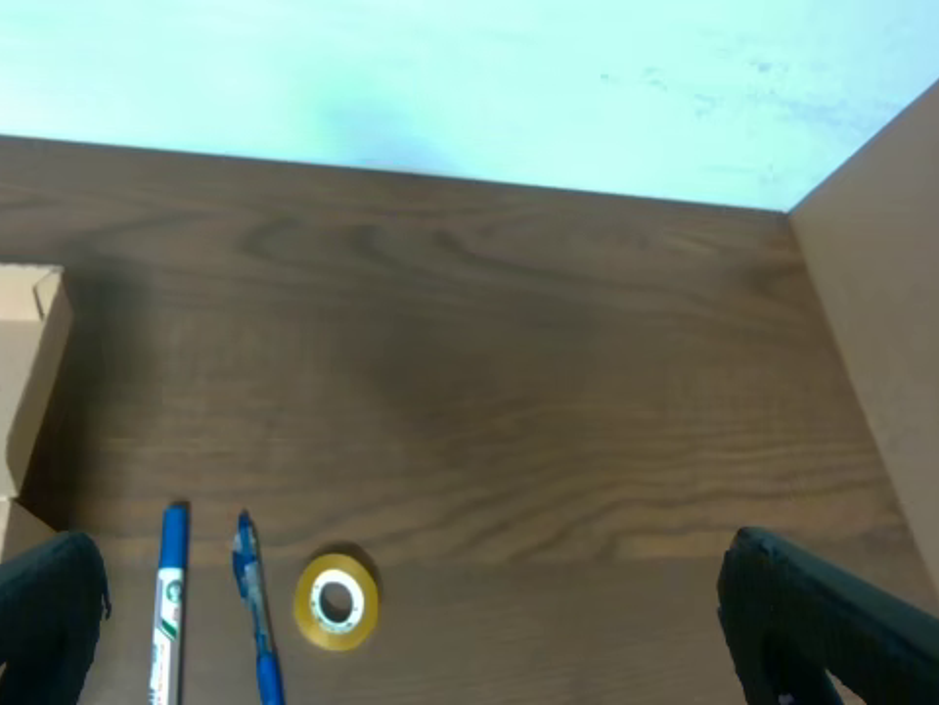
Looking through the wrist camera, the vertical separation between the gripper's forward line and the yellow tape roll is 251 mm down.
The lateral correction needed for the marker at pixel [171, 574] is to the left.
The remaining forward travel before the fingers are even with the marker at pixel [171, 574] is 227 mm.
The left/right displacement of the yellow tape roll relative to the tool tip is 45 mm to the left.
Ignoring sideways offset, the blue pen at pixel [245, 557] is ahead of the fingertips along the gripper's axis by 249 mm.
To reach the blue pen at pixel [245, 557], the hand has to go left.
To be level with the yellow tape roll, the gripper must still advance 216 mm.
